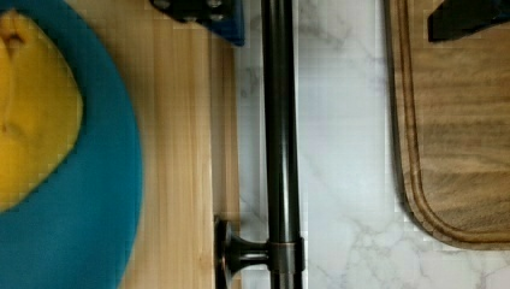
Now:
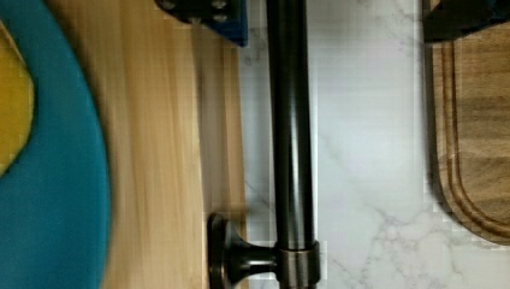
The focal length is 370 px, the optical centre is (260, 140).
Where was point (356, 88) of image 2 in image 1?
[334, 116]
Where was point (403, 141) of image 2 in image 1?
[374, 161]
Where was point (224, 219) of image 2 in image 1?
[223, 220]
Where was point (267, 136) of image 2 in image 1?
[259, 156]
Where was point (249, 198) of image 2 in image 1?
[243, 209]
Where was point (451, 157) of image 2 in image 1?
[414, 173]
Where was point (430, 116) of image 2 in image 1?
[395, 139]
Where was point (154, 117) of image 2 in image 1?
[175, 128]
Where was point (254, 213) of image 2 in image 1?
[246, 223]
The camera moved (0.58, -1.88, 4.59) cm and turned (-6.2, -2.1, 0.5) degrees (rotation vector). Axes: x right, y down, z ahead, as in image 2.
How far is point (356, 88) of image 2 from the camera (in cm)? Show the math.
Match in image 1: (334, 116)
Lens distortion: small
With the camera's turn undone = (334, 116) rotated by (6.2, 2.1, -0.5) degrees = (349, 74)
Shift in y = 74 − 88 = -14 px
Pixels from centre = 74 − 140 = -66 px
Depth = (focal length × move down − pixels from centre × move ahead) ÷ shift = (370 × (-1.88) − (-66) × 4.59) ÷ (-14) = (-695.6 − (-302.94)) ÷ (-14) = -392.66 ÷ (-14) = 28.0 cm
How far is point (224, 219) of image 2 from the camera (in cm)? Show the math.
Match in image 1: (223, 220)
Lens distortion: small
With the camera's turn undone = (223, 220) rotated by (6.2, 2.1, -0.5) degrees = (238, 179)
Shift in y = 179 − 219 = -40 px
Pixels from centre = 179 − 140 = 39 px
Depth = (focal length × move down − pixels from centre × move ahead) ÷ shift = (370 × (-1.88) − 39 × 4.59) ÷ (-40) = (-695.6 − 179.01) ÷ (-40) = -874.61 ÷ (-40) = 21.9 cm
